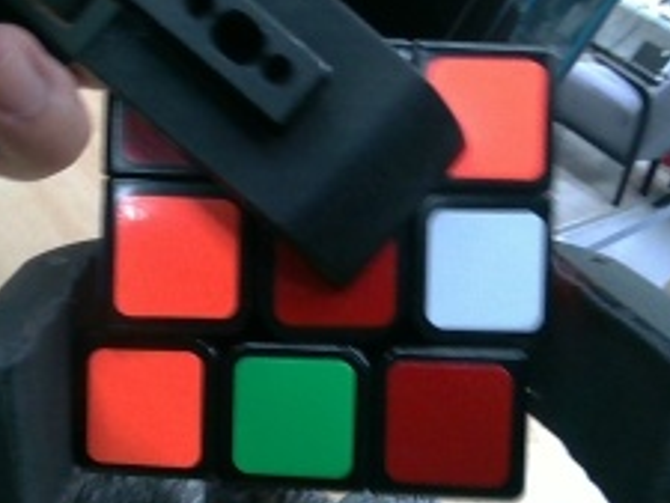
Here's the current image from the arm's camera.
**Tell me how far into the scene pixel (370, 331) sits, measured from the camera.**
The camera is 8.3cm from pixel (370, 331).

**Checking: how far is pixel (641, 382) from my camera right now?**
Its depth is about 7.3cm.

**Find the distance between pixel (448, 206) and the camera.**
8.2cm, roughly.

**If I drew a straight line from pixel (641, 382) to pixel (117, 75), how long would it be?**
About 6.4cm, straight-line.

